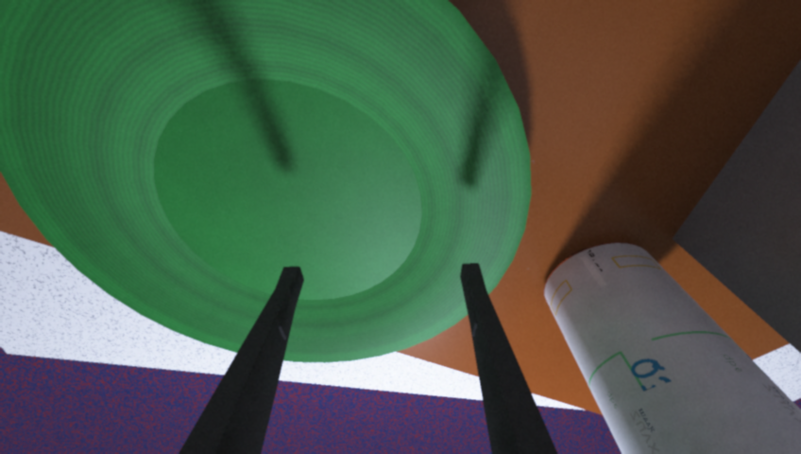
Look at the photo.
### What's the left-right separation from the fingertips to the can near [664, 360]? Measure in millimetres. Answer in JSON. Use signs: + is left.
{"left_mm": -119}

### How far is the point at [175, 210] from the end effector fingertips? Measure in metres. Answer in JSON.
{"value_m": 0.116}

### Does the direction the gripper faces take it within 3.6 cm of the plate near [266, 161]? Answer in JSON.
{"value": false}

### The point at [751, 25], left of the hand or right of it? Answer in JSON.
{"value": "right"}

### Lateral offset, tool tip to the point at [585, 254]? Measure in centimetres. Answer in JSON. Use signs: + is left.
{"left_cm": -11.8}

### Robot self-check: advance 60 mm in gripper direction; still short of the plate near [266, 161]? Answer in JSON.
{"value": false}

